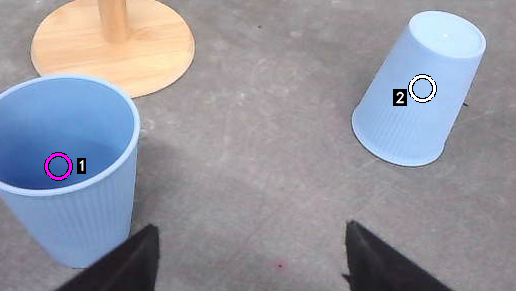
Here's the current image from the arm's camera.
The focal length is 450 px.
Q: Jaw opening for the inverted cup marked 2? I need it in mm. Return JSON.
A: {"estimate_mm": 68}
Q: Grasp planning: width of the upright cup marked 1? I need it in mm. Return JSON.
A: {"estimate_mm": 82}
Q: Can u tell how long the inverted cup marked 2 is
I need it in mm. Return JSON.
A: {"estimate_mm": 127}
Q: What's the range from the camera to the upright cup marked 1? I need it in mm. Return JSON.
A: {"estimate_mm": 302}
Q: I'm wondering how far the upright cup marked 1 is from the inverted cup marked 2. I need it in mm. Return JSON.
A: {"estimate_mm": 261}
